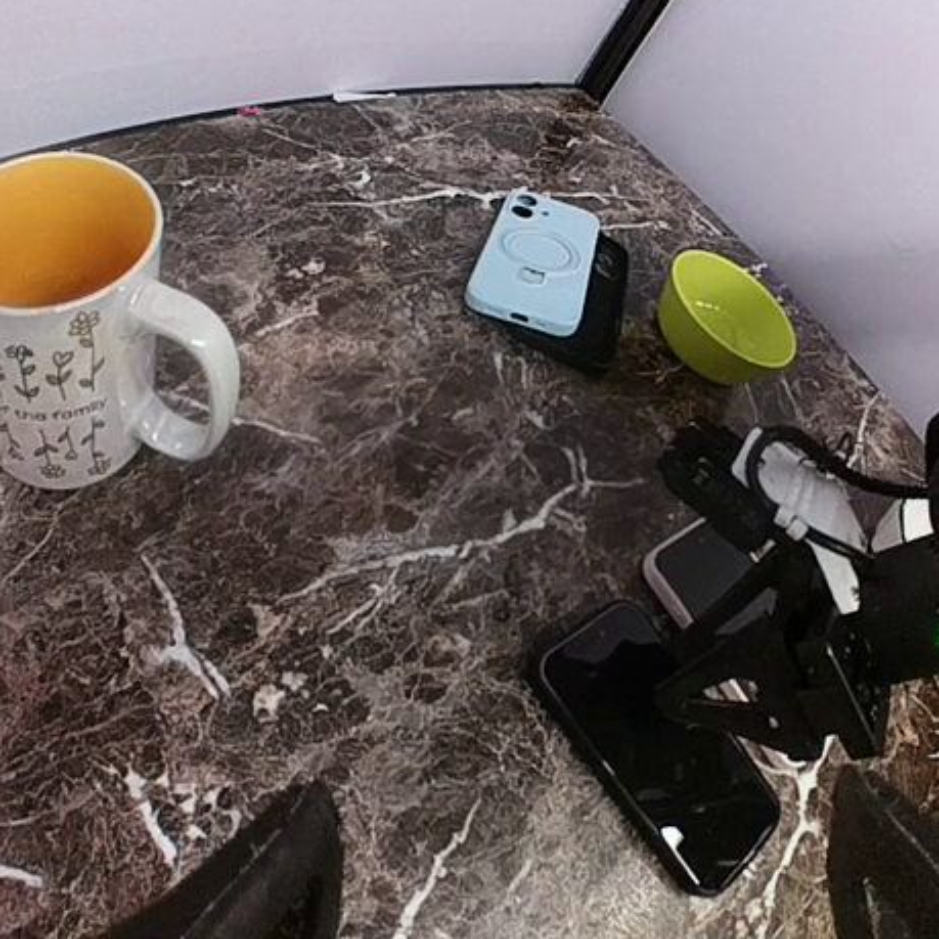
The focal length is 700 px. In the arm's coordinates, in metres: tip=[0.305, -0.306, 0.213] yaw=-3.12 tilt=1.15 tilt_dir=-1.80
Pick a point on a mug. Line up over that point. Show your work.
Mug: pixel (80, 326)
Going straight down, the gripper lands at: (342, 873)
Error right in the picture ≈ -0.135 m
Error up in the picture ≈ 0.135 m
Picture right, in the arm's axes = (cos(yaw), sin(yaw)) = (cos(-3.12), sin(-3.12)) = (-1.000, -0.022)
Picture up, in the arm's axes = (-sin(yaw), cos(yaw)) = (0.022, -1.000)
Move = error right · picture right + error up · picture up = -0.135 · (-1.000, -0.022) + 0.135 · (0.022, -1.000) = (0.138, -0.132) m
New position = tip + move = (0.305, -0.306) + (0.138, -0.132) = (0.443, -0.438) m
Distance to move = √(0.138² + (-0.132)²) = 0.191 m
Lined up already (within 0.02 m)? 0.191 ≥ 0.02, so no
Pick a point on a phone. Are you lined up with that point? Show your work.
Phone: pixel (702, 807)
Going straight down, the gripper lands at: (342, 873)
Error right in the picture ≈ 0.169 m
Error up in the picture ≈ 0.041 m
Picture right, in the arm's axes = (cos(yaw), sin(yaw)) = (cos(-3.12), sin(-3.12)) = (-1.000, -0.022)
Picture up, in the arm's axes = (-sin(yaw), cos(yaw)) = (0.022, -1.000)
Move = error right · picture right + error up · picture up = 0.169 · (-1.000, -0.022) + 0.041 · (0.022, -1.000) = (-0.168, -0.045) m
New position = tip + move = (0.305, -0.306) + (-0.168, -0.045) = (0.137, -0.351) m
Distance to move = √((-0.168)² + (-0.045)²) = 0.174 m
Lined up (within 0.02 m)? 0.174 ≥ 0.02, so no
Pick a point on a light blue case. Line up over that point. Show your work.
Light blue case: pixel (530, 275)
Going straight down, the gripper lands at: (342, 873)
Error right in the picture ≈ 0.059 m
Error up in the picture ≈ 0.360 m
Picture right, in the arm's axes = (cos(yaw), sin(yaw)) = (cos(-3.12), sin(-3.12)) = (-1.000, -0.022)
Picture up, in the arm's axes = (-sin(yaw), cos(yaw)) = (0.022, -1.000)
Move = error right · picture right + error up · picture up = 0.059 · (-1.000, -0.022) + 0.360 · (0.022, -1.000) = (-0.051, -0.361) m
New position = tip + move = (0.305, -0.306) + (-0.051, -0.361) = (0.254, -0.667) m
Distance to move = √((-0.051)² + (-0.361)²) = 0.365 m
Lined up already (within 0.02 m)? 0.365 ≥ 0.02, so no
